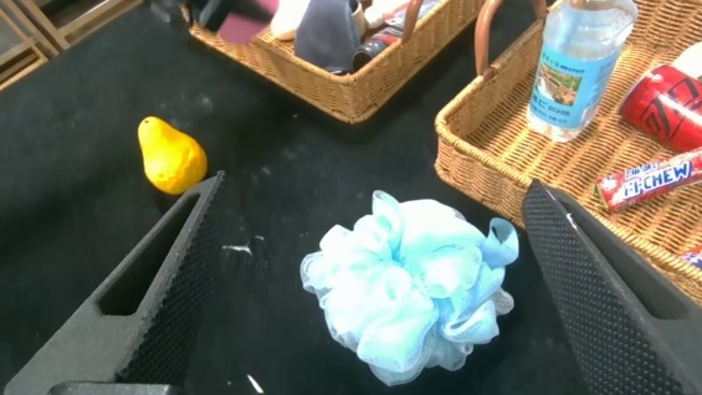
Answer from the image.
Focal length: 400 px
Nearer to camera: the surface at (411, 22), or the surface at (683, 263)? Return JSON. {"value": "surface at (683, 263)"}
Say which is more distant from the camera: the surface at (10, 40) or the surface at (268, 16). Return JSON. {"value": "surface at (10, 40)"}
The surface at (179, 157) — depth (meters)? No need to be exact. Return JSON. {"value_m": 0.44}
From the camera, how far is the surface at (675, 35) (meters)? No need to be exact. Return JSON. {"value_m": 0.46}
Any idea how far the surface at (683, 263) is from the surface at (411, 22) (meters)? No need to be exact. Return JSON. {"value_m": 0.33}
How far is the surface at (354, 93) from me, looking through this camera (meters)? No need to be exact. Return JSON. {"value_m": 0.46}
